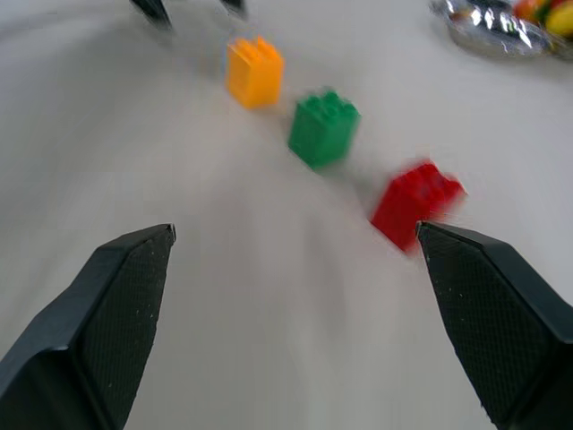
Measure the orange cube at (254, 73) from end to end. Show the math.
Actual size ≈ 5.0 cm
Edges: (253, 108), (255, 42)
Size in the image = √((255 - 253)² + (108 - 42)²) = 66 px
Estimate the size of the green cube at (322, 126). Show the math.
Actual size ≈ 5.3 cm
Edges: (308, 166), (335, 93)
Size in the image = √((335 - 308)² + (166 - 93)²) = 78 px
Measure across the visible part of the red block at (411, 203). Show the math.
Actual size ≈ 4.8 cm
Edges: (383, 232), (441, 174)
Size in the image = √((441 - 383)² + (232 - 174)²) = 82 px
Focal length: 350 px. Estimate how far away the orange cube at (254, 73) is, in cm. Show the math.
Depth = focal length × actual size / size in the image = 350 × 5.0 / 66 = 26.5 cm
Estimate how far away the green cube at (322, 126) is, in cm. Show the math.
Depth = focal length × actual size / size in the image = 350 × 5.3 / 78 = 23.8 cm
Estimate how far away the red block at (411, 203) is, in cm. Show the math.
Depth = focal length × actual size / size in the image = 350 × 4.8 / 82 = 20.5 cm
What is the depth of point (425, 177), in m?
0.204
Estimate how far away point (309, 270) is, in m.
0.194
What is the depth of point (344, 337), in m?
0.166
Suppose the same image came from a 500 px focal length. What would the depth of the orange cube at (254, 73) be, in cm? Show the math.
Depth = focal length × actual size / size in the image = 500 × 5.0 / 66 = 37.9 cm
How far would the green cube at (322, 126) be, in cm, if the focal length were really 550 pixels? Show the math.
Depth = focal length × actual size / size in the image = 550 × 5.3 / 78 = 37.4 cm
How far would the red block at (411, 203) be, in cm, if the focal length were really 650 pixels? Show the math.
Depth = focal length × actual size / size in the image = 650 × 4.8 / 82 = 38.0 cm
